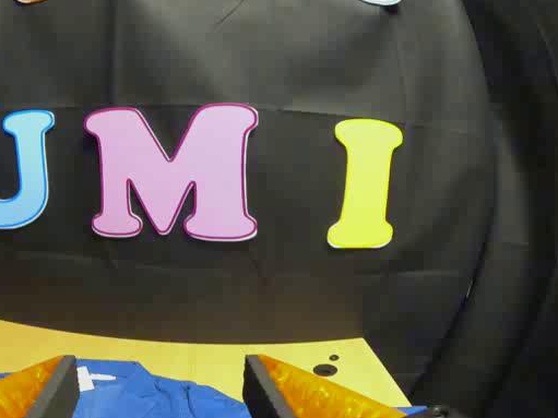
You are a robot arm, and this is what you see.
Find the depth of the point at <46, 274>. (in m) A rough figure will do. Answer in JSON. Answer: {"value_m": 0.69}
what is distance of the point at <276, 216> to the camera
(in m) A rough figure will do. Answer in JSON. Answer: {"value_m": 0.74}
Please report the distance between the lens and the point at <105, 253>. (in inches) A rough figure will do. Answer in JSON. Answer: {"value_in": 28}
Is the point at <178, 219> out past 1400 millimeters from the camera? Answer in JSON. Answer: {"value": false}
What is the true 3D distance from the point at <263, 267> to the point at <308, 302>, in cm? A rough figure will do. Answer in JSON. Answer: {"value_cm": 16}
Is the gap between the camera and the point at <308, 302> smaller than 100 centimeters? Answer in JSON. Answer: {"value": true}
